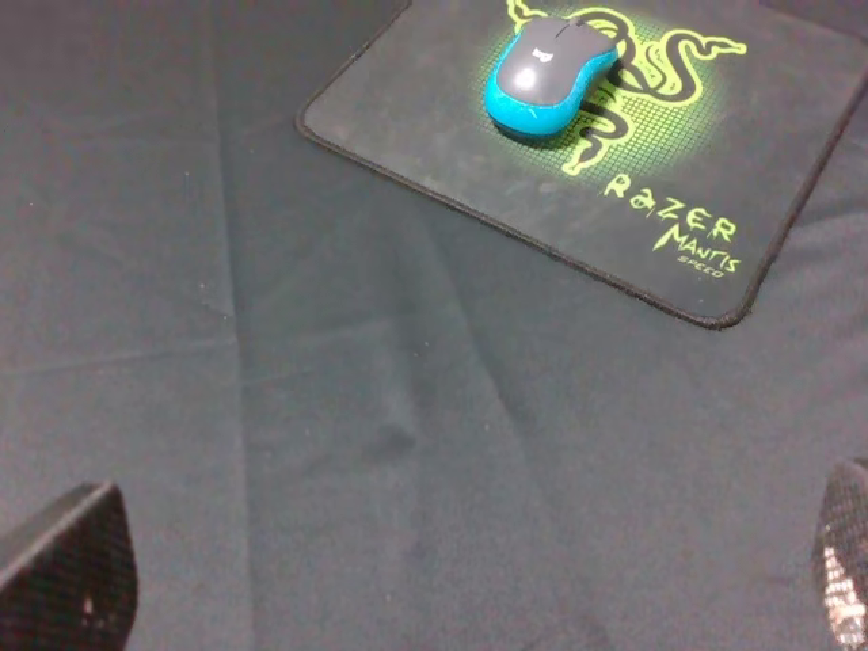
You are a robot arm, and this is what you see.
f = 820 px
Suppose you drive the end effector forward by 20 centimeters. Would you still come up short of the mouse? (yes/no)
yes
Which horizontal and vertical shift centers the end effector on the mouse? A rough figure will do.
right by 6 centimeters, then up by 3 centimeters
